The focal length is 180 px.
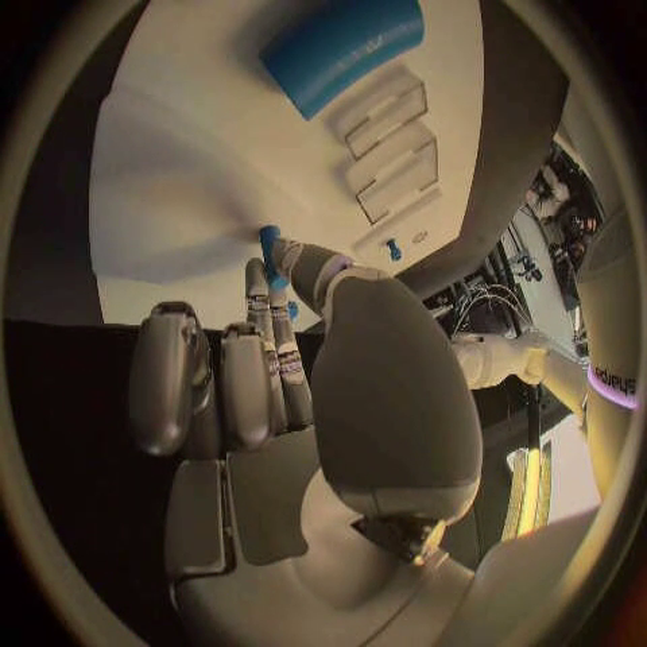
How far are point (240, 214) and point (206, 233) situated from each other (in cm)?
2.8

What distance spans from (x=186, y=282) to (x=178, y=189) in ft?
0.278

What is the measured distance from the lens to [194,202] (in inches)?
3.47

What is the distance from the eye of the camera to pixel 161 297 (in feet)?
0.461

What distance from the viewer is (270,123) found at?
0.072 metres

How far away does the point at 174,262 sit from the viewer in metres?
0.116

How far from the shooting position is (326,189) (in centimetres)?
12.3

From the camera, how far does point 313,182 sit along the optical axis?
0.374 ft

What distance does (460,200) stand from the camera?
0.172 m

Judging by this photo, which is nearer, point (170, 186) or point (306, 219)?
point (170, 186)

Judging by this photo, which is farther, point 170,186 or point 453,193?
point 453,193

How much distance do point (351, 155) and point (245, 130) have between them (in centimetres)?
6.9

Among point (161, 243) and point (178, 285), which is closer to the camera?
point (161, 243)

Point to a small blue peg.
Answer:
[268, 258]

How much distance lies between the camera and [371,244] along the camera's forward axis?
0.197 metres

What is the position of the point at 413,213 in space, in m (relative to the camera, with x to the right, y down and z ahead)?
(0.100, -0.093, 0.167)

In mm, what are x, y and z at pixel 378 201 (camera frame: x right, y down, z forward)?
(45, -74, 125)

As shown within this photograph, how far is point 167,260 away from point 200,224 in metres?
0.042
